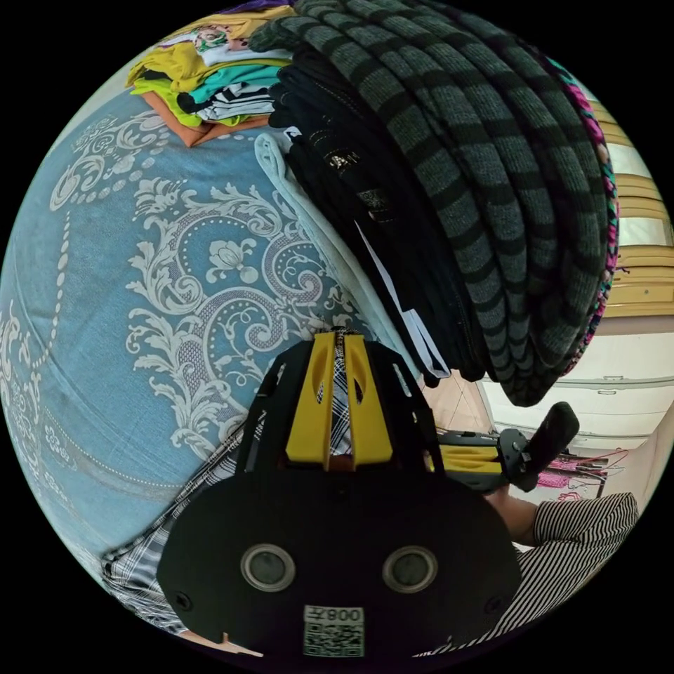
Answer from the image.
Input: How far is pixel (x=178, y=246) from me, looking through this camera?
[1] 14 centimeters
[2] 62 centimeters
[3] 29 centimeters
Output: 1
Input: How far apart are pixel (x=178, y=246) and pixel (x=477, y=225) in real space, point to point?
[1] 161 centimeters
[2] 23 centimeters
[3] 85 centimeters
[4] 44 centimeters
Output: 2
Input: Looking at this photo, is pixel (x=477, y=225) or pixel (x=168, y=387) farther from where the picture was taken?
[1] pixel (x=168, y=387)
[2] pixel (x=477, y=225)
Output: 1
